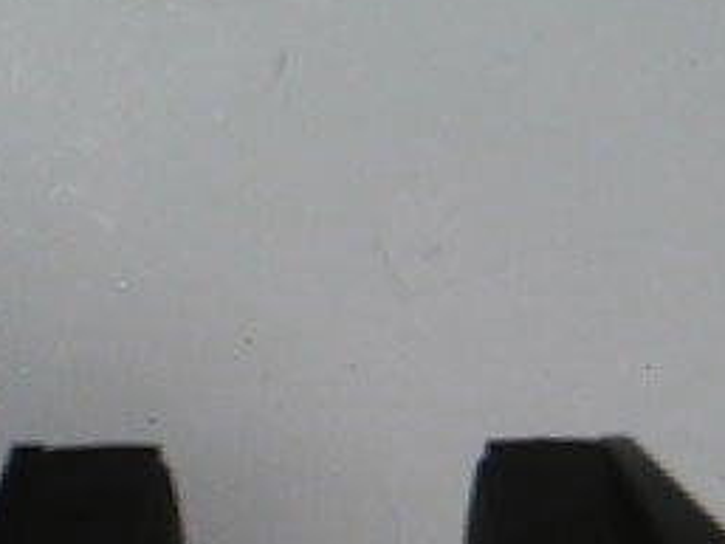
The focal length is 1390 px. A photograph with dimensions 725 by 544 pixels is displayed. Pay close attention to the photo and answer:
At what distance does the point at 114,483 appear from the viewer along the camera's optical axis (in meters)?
0.10

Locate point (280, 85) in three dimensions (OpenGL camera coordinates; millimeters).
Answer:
(-21, 47, -346)

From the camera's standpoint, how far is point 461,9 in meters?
0.36

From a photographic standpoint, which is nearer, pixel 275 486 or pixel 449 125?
pixel 275 486

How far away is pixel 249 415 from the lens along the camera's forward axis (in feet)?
1.03

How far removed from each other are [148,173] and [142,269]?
0.03 metres

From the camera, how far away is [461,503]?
31.4 cm

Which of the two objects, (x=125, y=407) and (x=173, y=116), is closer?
(x=125, y=407)

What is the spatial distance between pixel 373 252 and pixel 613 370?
62 mm

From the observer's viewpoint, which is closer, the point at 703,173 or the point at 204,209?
the point at 204,209

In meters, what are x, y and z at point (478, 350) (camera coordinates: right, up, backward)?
(0.027, -0.018, -0.328)

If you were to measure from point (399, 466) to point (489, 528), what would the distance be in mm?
212

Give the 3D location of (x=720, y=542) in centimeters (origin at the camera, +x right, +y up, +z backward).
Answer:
(2.3, -1.8, -9.4)

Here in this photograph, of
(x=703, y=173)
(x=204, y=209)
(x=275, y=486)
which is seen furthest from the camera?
(x=703, y=173)

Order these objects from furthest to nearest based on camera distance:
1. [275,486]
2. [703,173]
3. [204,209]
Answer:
[703,173] → [204,209] → [275,486]

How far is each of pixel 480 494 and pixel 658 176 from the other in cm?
25.3

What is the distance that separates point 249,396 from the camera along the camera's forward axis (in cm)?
31.6

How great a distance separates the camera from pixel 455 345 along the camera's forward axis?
32.7 cm

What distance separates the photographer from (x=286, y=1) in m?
0.35

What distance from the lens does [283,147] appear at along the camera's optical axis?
1.114 feet

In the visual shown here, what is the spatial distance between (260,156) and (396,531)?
9.5 centimetres

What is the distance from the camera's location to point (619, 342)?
333mm

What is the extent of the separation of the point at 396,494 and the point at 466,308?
48mm
